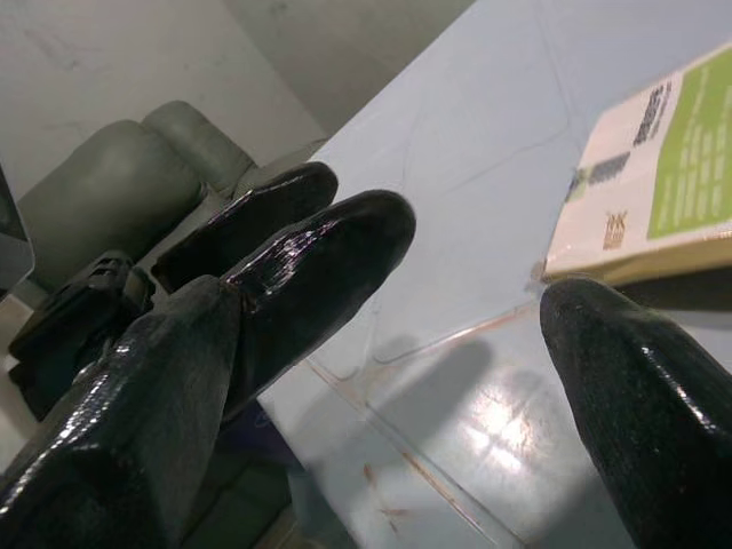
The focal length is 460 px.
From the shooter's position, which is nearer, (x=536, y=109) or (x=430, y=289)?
(x=430, y=289)

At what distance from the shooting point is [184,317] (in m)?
0.075

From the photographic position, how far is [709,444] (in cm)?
5.7

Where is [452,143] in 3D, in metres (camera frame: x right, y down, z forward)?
(0.059, -0.087, 0.319)

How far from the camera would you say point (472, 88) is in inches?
14.57

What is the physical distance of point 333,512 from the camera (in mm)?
161

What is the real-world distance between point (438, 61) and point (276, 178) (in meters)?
0.381

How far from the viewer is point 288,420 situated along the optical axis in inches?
8.32

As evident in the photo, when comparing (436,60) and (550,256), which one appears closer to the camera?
(550,256)

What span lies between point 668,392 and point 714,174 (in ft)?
0.340

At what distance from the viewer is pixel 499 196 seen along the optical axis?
23.7 cm

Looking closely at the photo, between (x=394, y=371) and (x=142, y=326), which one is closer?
(x=142, y=326)

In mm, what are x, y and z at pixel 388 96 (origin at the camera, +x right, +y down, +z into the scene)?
(24, -189, 503)

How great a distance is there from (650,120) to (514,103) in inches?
5.37

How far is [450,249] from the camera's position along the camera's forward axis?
229mm

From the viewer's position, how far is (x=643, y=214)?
0.479 feet

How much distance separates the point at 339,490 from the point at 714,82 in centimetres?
19.5

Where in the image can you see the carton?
(652, 172)
